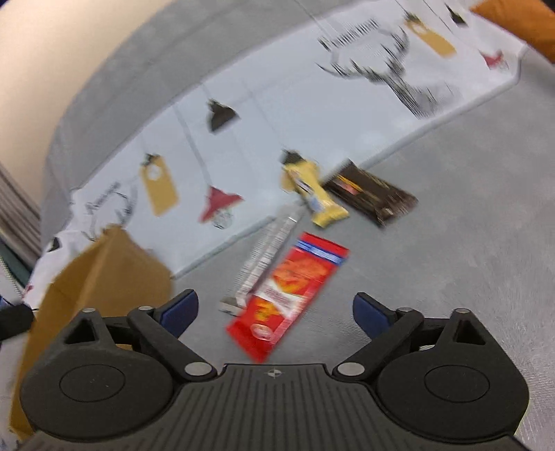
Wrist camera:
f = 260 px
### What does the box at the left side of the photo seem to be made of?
It seems to be made of brown cardboard.

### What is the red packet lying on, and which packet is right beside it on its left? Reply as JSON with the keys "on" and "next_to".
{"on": "grey fabric surface", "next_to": "silver packet"}

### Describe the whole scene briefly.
Four small wrapped packets, in red, silver, yellow and dark brown, lie on a grey fabric surface. Behind them is a white cloth printed with a deer and bells, and a brown box stands at the left. Two black gripper fingers reach in from the bottom.

### I want to know how far the red packet @ 288,295 is from the camera. Answer in cm. Leave out the unit.
24.7

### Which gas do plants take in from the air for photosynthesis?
Carbon dioxide

### Find the distance between the open cardboard box @ 101,274 and the camera. Answer in cm. Leave out the unit.
25.0

